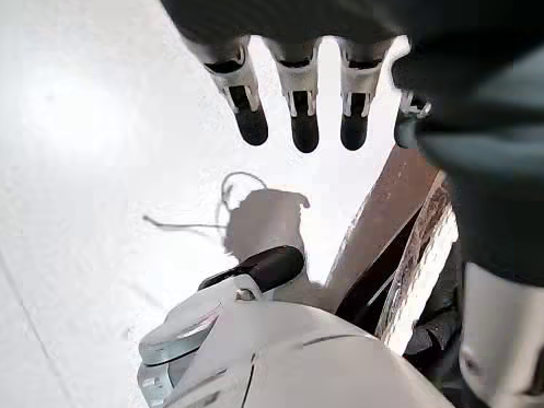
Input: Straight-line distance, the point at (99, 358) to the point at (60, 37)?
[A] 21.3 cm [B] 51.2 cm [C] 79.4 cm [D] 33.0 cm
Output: B
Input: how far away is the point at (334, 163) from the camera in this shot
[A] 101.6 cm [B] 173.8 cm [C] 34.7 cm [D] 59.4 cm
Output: D
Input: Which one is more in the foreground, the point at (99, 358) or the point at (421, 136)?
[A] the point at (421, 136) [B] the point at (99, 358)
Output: A
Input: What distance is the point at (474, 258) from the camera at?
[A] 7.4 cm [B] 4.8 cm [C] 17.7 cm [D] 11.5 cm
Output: A
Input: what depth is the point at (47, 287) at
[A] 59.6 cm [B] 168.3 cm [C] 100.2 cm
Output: A
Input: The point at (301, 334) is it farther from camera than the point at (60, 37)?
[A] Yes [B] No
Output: B
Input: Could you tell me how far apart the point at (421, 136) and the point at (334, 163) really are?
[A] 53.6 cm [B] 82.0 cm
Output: A
